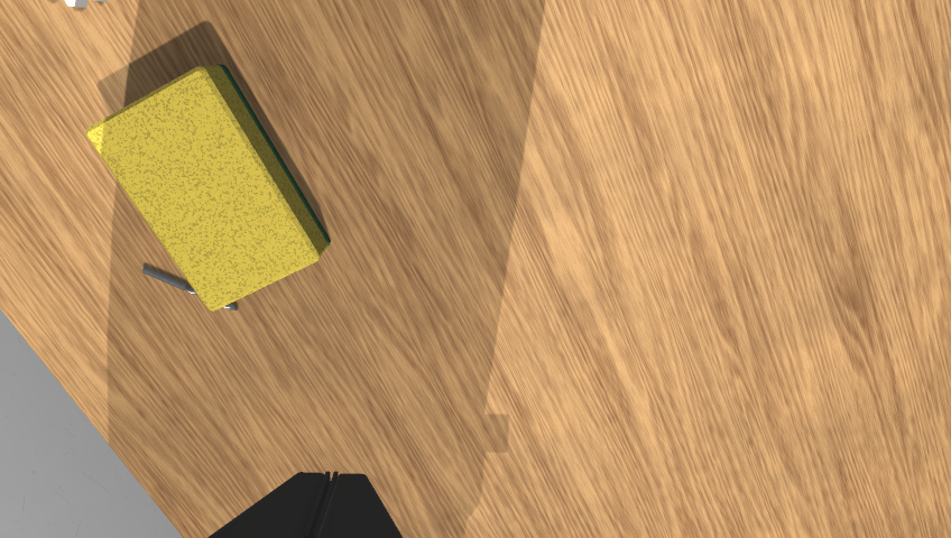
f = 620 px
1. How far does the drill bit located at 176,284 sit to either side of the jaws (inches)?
5.6 to the left
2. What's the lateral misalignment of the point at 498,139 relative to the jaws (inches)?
1.7 to the right
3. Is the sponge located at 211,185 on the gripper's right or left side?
left
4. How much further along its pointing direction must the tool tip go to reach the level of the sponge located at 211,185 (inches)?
7.9
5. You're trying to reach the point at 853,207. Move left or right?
right
